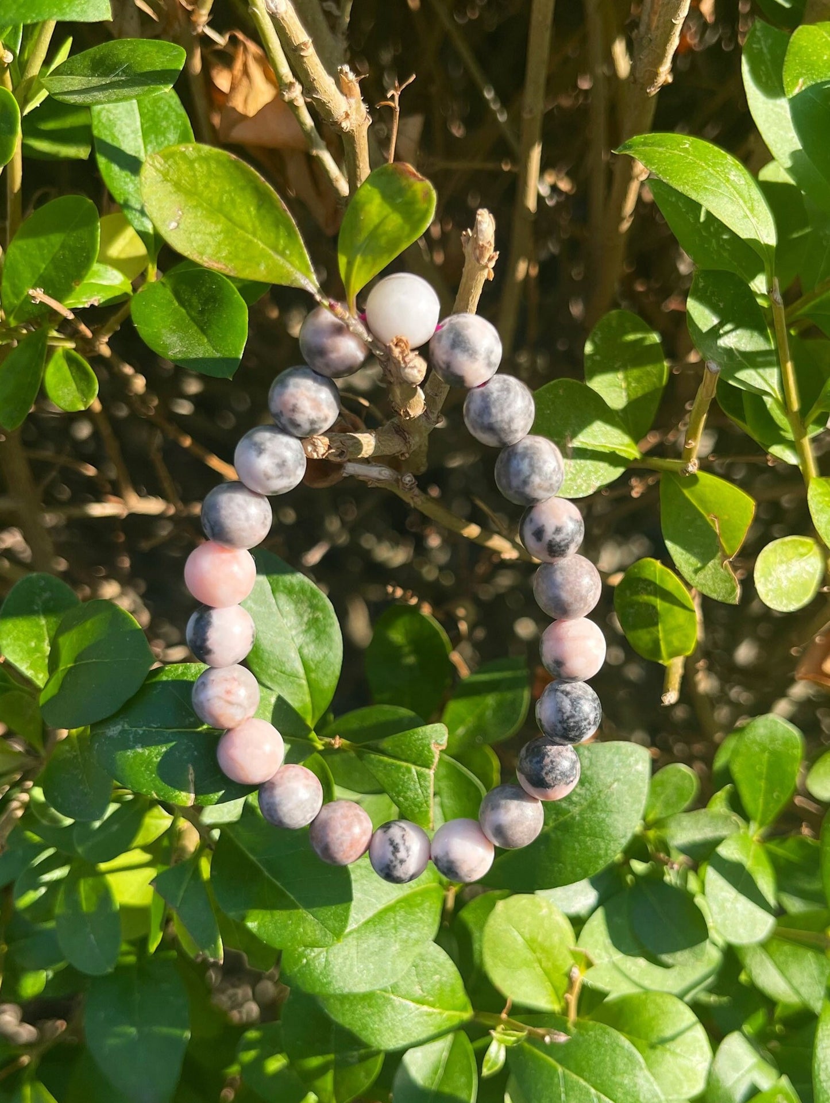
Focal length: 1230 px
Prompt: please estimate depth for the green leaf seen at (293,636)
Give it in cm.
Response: 16.2 centimeters

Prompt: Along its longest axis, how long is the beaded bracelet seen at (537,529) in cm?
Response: 7.1 centimeters

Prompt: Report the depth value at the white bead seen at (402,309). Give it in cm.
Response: 12.8 centimeters

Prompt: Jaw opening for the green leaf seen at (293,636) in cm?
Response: 1.2 centimeters

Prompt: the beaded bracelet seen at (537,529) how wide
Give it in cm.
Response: 4.8 centimeters

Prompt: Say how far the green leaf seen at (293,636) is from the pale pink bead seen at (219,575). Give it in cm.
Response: 2.1 centimeters

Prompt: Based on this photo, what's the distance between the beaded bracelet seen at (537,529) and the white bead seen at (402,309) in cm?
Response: 3.2 centimeters

